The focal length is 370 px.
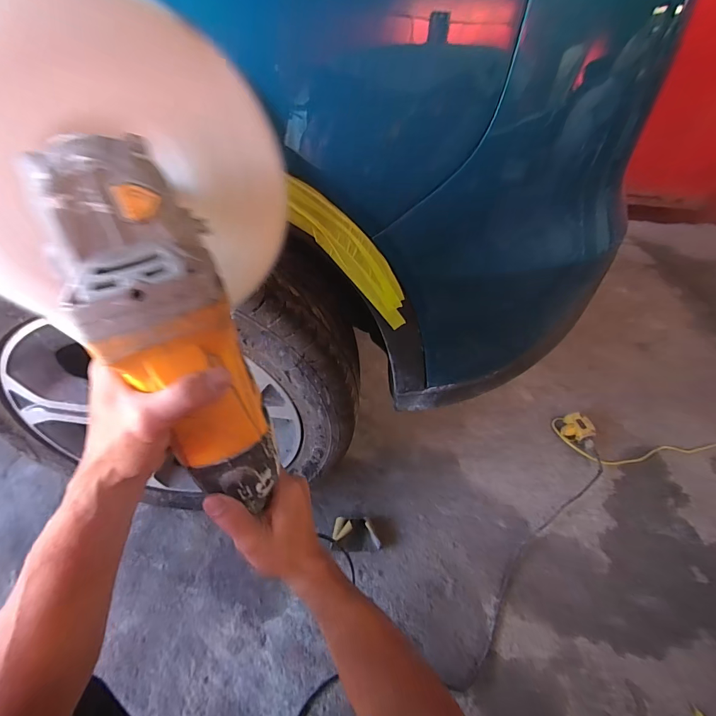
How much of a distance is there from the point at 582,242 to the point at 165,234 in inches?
21.07

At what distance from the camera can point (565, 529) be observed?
0.920 m

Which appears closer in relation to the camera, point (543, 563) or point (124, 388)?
point (124, 388)

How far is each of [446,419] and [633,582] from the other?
1.886 ft

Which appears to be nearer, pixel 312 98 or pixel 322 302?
pixel 322 302

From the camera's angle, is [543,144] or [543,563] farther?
[543,563]

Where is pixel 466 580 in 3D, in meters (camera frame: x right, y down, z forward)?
(0.240, 0.496, 0.813)

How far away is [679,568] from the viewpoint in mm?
878

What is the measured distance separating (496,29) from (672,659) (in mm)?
1193

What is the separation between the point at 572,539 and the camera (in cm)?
90.8

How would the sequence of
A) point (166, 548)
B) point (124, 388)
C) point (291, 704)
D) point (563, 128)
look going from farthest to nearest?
point (166, 548) → point (291, 704) → point (563, 128) → point (124, 388)

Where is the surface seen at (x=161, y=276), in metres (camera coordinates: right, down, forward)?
(-0.114, -0.047, 0.211)

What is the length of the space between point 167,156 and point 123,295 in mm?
154

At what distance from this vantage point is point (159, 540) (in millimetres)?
816

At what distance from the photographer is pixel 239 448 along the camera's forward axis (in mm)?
294

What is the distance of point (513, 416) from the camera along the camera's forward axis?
120.6 cm

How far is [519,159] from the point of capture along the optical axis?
57.6 centimetres

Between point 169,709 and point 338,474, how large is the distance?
50.4 centimetres

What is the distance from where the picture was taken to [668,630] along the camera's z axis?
78.1 centimetres

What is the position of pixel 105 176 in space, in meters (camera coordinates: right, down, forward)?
(-0.139, -0.100, 0.201)

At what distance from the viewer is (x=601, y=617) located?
0.777 m

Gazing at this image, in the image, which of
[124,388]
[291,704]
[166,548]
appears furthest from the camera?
[166,548]

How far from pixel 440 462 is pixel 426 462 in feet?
0.134
